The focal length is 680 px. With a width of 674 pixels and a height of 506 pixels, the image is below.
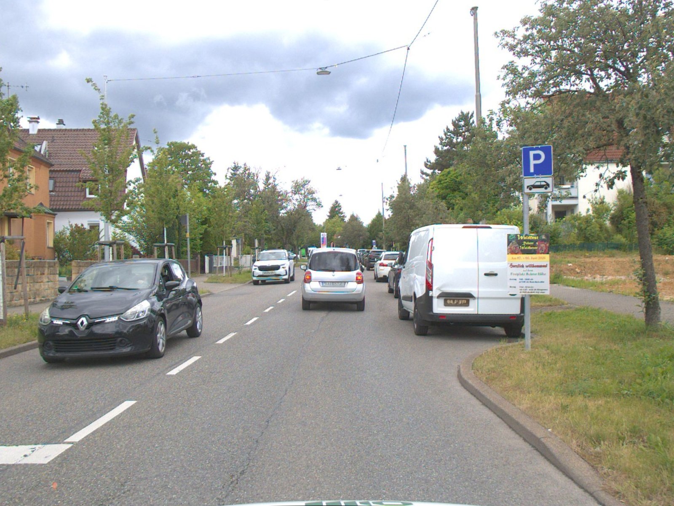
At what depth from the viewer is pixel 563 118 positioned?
1052cm

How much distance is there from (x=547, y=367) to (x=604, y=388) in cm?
172

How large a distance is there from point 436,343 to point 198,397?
218 inches

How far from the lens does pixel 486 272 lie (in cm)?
1191

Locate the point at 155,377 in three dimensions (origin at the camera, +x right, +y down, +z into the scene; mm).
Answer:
(-2232, 1456, 8327)

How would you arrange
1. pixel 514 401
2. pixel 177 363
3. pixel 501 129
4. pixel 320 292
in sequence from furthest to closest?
pixel 501 129 → pixel 320 292 → pixel 177 363 → pixel 514 401

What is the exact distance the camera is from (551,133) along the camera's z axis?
11.8 metres

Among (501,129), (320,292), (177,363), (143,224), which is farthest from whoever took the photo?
(143,224)

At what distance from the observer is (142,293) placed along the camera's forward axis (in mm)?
10057

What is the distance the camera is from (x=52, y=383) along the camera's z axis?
326 inches

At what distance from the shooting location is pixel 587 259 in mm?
36112

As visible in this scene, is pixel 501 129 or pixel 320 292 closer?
pixel 320 292

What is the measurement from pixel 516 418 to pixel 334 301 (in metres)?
10.8

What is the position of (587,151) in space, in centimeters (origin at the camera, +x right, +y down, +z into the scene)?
(365, -141, 996)

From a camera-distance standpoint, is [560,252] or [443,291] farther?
[560,252]

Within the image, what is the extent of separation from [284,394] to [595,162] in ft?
19.9

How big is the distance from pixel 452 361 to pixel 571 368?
1.89 meters

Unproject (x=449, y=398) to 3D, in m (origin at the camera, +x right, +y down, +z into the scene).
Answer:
(1.19, 1.48, 7.30)

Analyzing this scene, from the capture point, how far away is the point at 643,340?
10.2 metres

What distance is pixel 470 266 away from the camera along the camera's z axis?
11.9 meters

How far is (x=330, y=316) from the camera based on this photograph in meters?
16.2

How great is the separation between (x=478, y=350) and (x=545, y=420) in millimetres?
4730

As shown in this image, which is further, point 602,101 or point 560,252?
point 560,252
